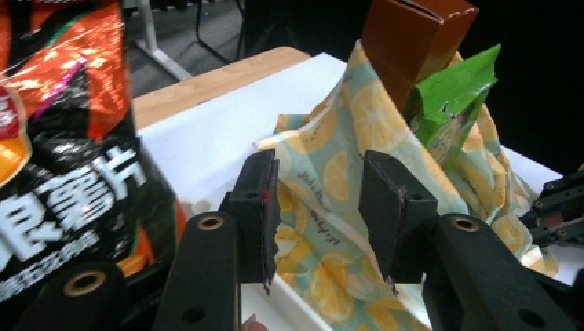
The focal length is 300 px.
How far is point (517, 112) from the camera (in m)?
1.018
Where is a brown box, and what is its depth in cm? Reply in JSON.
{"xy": [415, 33], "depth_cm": 17.3}
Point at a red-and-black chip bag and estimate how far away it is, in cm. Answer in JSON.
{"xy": [61, 138], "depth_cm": 12.7}
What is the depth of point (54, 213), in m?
0.119
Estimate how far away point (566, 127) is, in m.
0.942
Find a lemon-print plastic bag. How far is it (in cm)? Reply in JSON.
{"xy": [331, 171], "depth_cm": 21.4}
